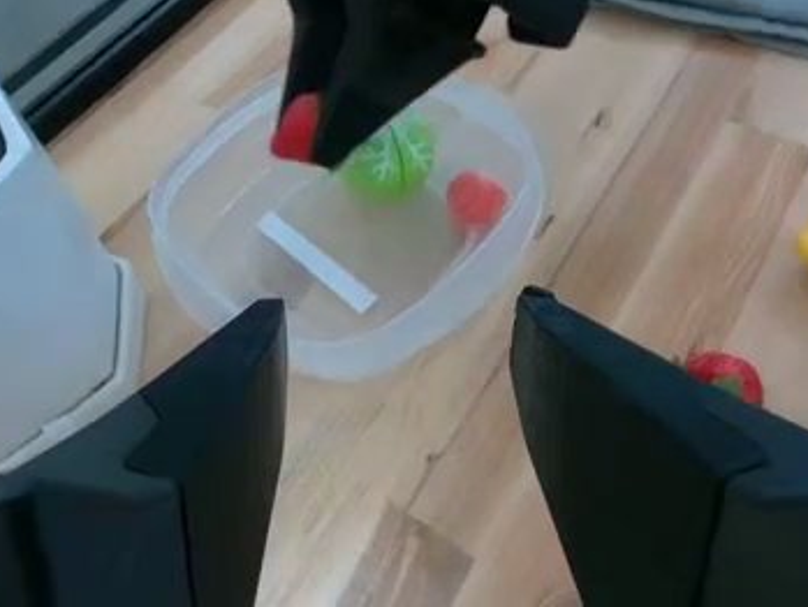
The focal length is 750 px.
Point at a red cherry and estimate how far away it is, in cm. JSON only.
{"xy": [295, 135], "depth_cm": 31.8}
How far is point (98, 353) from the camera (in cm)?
33.5
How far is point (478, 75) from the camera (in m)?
0.456
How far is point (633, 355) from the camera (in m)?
0.083
